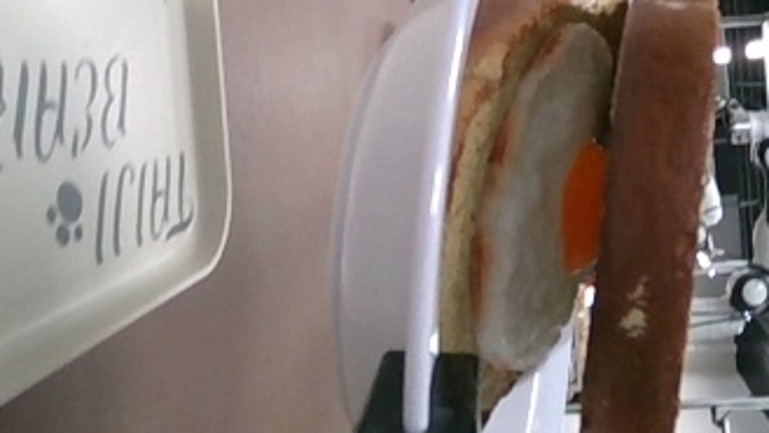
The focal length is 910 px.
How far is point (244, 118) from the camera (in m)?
0.444
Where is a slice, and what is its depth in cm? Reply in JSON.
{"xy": [664, 71], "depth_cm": 17.2}
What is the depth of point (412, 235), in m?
0.142
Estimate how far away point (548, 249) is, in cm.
20.1
